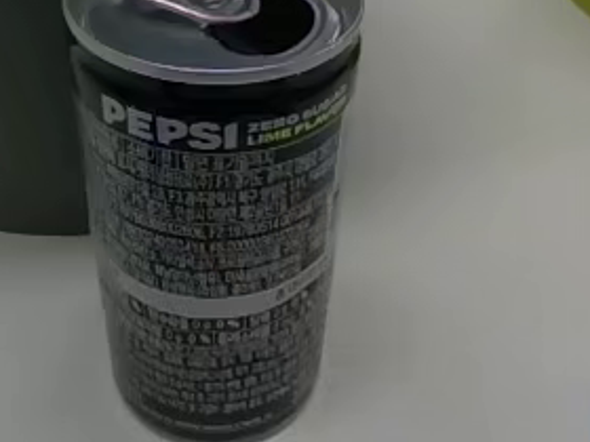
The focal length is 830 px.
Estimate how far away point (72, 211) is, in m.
0.236
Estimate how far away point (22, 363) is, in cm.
20.8
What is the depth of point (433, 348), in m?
0.218
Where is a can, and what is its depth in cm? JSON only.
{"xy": [211, 106], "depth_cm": 13.0}
